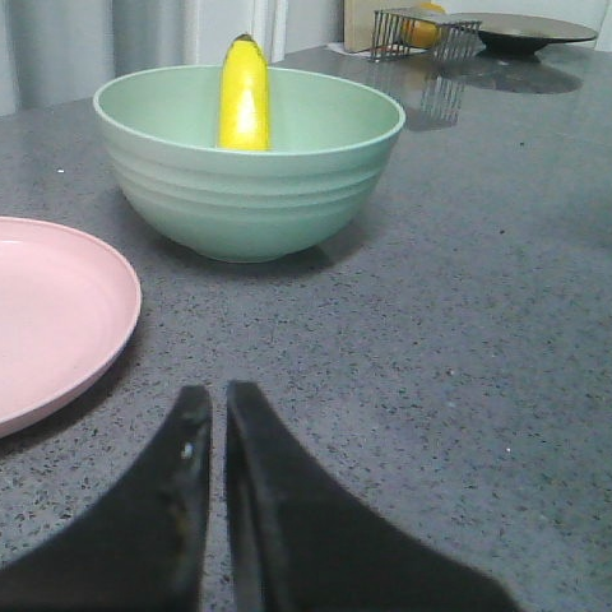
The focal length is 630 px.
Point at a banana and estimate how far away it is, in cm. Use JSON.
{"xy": [244, 88], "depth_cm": 45.4}
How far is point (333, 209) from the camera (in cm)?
36.2
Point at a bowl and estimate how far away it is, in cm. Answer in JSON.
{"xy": [232, 204], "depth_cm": 33.8}
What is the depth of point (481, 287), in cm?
40.8
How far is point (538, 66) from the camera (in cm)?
98.2
